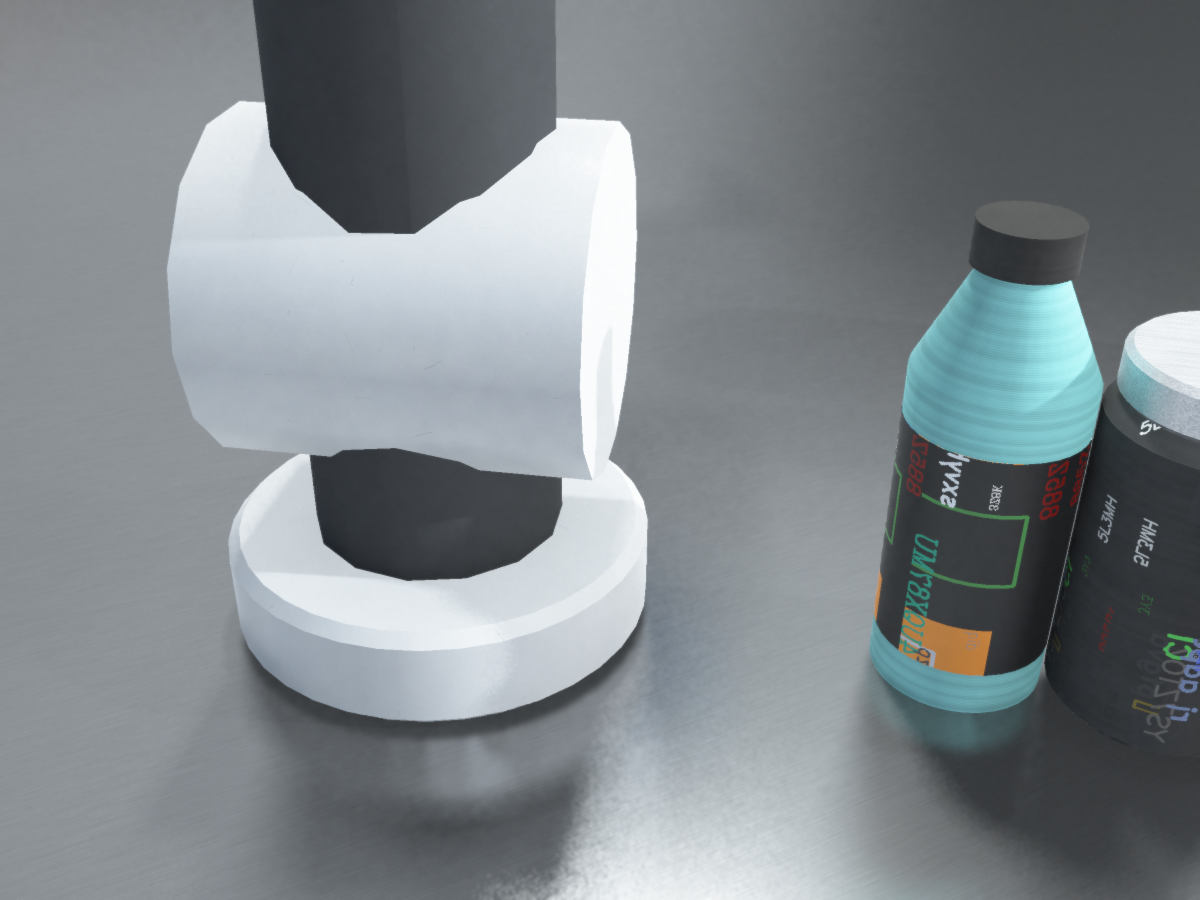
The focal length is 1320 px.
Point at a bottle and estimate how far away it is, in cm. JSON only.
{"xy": [989, 468], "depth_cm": 36.9}
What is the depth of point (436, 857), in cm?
36.1
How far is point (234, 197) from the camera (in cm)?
36.2
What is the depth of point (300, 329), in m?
0.361
